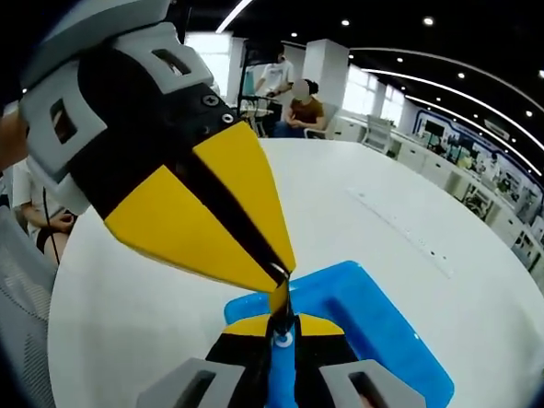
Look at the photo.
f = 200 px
Give the pixel coordinates of the blue container.
x=363, y=308
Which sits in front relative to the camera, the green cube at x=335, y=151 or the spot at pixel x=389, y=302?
Not in this picture
